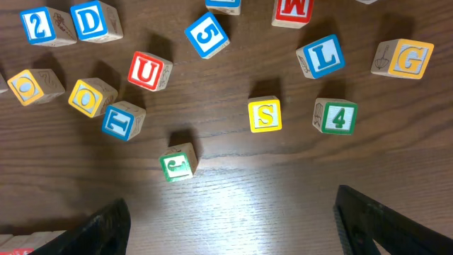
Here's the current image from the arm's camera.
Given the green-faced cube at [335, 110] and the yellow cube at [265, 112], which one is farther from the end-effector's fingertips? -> The green-faced cube.
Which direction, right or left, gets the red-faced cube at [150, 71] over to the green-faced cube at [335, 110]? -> Right.
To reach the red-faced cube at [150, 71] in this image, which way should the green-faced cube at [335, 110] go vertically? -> Up.
